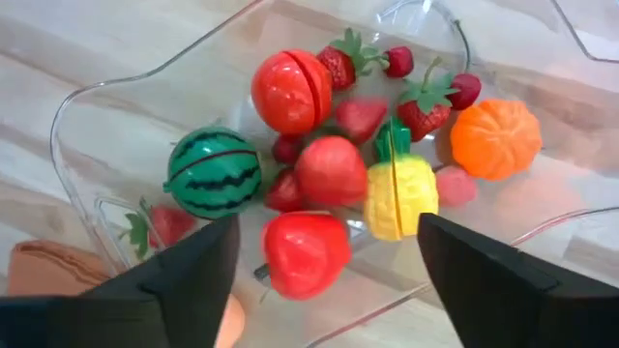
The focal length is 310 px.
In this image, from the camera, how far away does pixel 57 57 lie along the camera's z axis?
0.270 m

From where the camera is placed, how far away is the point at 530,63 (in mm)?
220

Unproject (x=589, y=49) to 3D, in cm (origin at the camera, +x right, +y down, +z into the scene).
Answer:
(19.3, -8.5, 21.5)

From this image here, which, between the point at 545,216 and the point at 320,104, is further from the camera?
the point at 545,216

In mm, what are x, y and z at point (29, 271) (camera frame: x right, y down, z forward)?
(-231, 81, 258)

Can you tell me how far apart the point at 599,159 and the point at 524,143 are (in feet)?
0.259

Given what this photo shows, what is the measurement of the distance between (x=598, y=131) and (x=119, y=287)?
0.945 ft

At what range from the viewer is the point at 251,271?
0.252 m

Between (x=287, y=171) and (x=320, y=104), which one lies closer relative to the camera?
(x=320, y=104)

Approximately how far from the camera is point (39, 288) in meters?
0.257

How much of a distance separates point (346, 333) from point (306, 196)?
0.390 ft

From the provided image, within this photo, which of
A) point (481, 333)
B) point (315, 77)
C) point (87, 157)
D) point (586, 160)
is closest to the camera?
point (481, 333)

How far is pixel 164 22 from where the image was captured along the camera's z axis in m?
0.255

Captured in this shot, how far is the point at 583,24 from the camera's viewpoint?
0.215m

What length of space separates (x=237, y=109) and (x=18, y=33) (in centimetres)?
21.1

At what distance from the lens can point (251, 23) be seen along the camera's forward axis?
0.246 meters

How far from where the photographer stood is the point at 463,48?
226 mm

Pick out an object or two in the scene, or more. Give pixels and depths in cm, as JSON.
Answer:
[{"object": "yellow pineapple", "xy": [400, 193], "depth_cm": 19.0}, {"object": "orange", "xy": [496, 137], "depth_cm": 18.9}, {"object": "striped watermelon", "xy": [214, 173], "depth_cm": 19.1}, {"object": "tupperware", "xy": [115, 97], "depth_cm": 26.3}, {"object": "red tomato", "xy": [293, 92], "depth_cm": 19.2}]
